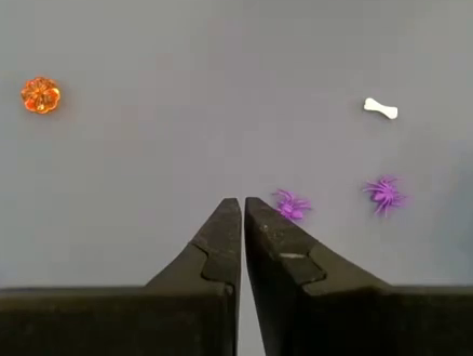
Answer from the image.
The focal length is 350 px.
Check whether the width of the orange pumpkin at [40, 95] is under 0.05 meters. Yes.
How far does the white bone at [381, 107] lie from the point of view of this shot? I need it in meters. 0.258 meters.
